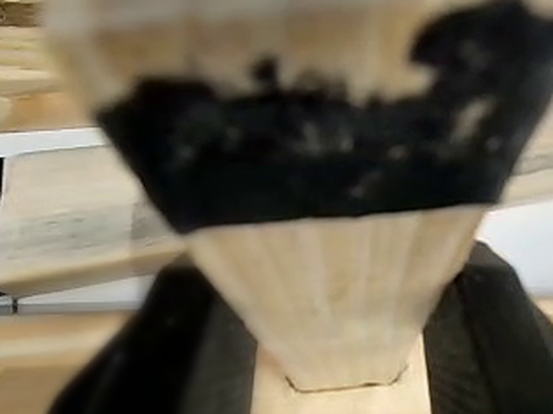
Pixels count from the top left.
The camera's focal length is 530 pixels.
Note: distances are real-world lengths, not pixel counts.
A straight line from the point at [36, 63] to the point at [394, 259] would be 14 centimetres long.
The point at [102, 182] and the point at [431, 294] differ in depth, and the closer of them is the point at [431, 294].
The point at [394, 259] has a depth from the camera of 6 centimetres.
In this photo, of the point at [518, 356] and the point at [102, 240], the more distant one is the point at [102, 240].
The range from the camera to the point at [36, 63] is 16 centimetres.
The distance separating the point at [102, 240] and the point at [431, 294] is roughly 11 centimetres.
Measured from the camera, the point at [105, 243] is 15 centimetres away.
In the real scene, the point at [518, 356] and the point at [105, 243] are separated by 12 centimetres, point to point.
